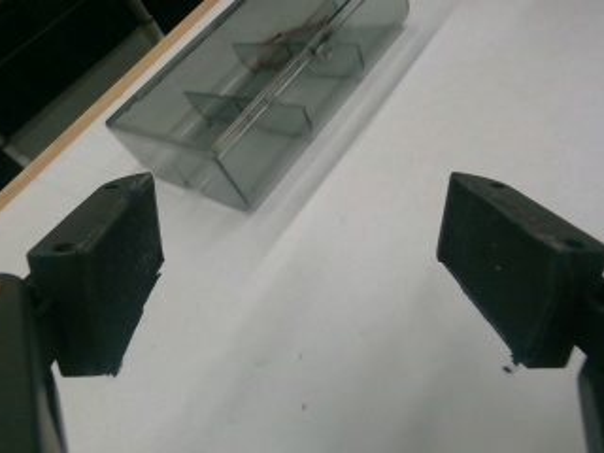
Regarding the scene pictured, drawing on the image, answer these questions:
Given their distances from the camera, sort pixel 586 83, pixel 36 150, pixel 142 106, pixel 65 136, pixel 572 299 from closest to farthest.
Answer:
pixel 572 299 < pixel 586 83 < pixel 142 106 < pixel 65 136 < pixel 36 150

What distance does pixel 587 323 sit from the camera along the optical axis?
7.3 centimetres

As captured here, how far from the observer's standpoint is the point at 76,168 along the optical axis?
0.35 meters

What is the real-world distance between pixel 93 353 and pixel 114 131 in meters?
0.22

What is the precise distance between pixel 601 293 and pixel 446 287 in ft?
0.29

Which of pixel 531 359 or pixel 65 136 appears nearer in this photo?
pixel 531 359

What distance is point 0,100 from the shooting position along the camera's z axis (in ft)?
4.46

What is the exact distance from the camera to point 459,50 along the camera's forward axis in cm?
25.2

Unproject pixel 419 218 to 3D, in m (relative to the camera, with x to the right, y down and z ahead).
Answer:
(0.052, -0.004, 0.186)

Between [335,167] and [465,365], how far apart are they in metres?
0.12

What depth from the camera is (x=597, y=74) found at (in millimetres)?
201

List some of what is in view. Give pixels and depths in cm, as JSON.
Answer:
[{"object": "box", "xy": [257, 104], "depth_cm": 20.4}]

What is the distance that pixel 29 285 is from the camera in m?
0.07

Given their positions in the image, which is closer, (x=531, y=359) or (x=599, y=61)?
(x=531, y=359)

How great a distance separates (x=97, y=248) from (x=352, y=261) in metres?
0.13

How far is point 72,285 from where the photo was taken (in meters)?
0.07

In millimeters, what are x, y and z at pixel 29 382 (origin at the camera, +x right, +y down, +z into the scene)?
(-36, 20, 51)

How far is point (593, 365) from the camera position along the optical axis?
0.229 feet
